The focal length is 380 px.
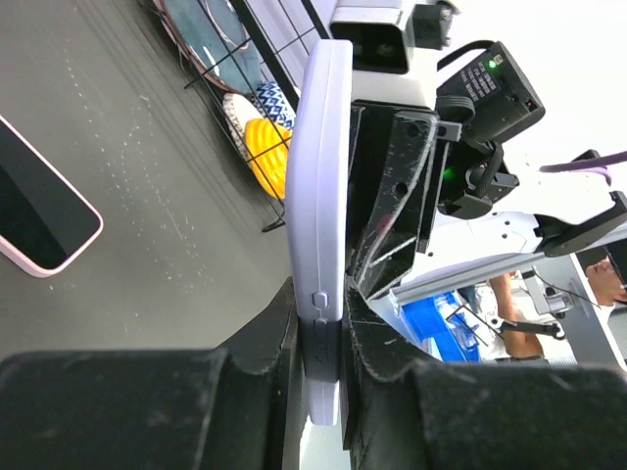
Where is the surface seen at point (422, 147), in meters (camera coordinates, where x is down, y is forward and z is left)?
(-0.048, 0.206, -0.056)

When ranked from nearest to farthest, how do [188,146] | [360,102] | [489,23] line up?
[360,102]
[188,146]
[489,23]

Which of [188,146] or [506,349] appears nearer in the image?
[188,146]

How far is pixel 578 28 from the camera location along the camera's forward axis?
0.640 m

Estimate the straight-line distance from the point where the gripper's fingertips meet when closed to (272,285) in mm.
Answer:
397

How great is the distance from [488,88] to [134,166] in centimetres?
34.0

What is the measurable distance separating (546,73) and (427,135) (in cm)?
63.6

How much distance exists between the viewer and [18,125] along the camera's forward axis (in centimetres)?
30.8

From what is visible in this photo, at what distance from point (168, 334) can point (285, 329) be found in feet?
1.012

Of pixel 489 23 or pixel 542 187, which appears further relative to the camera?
pixel 489 23

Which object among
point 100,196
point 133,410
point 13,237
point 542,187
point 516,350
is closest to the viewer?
point 133,410

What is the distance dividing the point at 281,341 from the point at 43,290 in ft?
0.913

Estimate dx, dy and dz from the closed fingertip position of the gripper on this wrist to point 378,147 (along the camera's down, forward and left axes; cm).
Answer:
(-7.0, 7.2, -3.4)

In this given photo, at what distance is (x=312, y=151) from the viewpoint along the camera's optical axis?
7.4 centimetres

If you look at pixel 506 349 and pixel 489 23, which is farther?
pixel 506 349

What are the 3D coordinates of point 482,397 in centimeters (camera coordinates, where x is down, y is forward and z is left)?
(1.3, 3.1, -1.3)

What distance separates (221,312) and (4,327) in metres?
0.206

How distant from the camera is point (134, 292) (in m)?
0.346

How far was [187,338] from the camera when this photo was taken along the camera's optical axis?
1.239 feet

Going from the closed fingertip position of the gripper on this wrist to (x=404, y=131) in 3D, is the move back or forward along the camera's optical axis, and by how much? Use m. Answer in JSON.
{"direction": "forward", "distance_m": 0.059}

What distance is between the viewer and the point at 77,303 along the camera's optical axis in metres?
0.298

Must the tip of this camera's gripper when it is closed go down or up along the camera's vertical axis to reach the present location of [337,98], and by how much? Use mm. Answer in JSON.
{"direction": "up", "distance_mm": 49}

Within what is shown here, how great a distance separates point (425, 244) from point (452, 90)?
11.4 centimetres

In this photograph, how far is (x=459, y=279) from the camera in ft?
2.918

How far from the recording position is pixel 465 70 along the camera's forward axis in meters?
0.269

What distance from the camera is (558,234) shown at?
0.490 metres

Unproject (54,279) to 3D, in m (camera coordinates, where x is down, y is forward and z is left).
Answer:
(0.034, 0.290, 0.202)
